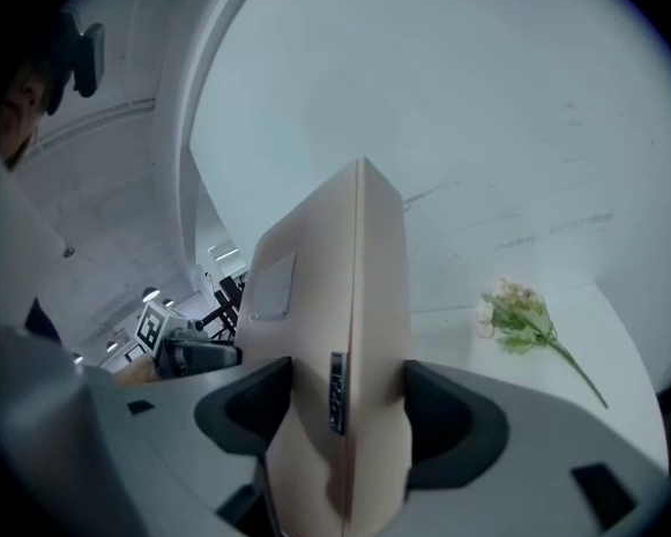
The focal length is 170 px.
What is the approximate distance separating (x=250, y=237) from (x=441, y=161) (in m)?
0.851

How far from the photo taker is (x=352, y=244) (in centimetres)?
9.0

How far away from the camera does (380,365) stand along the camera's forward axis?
7.3 centimetres

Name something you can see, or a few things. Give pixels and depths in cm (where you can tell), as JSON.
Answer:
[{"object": "box", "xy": [347, 359], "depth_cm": 6.9}, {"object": "sprig", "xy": [526, 322]}]

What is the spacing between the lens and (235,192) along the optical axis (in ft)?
2.411

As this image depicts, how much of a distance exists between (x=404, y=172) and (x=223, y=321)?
7.755 feet

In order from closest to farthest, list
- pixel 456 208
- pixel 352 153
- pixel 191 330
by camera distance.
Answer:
pixel 191 330 → pixel 456 208 → pixel 352 153

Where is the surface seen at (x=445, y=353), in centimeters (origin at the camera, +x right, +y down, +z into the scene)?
(22.3, 17.5, 29.3)

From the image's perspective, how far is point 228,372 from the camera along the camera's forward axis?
0.065 meters

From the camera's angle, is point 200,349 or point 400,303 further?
point 200,349

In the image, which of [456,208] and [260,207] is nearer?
[456,208]

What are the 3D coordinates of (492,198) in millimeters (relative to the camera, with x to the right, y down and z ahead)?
(286, -134, 236)

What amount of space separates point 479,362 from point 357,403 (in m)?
0.314

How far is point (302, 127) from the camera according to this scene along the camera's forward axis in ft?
1.306

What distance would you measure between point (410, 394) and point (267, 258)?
149 mm

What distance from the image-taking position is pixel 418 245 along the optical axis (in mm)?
372

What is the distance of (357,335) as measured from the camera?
0.236ft

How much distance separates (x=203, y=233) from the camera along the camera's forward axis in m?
3.788
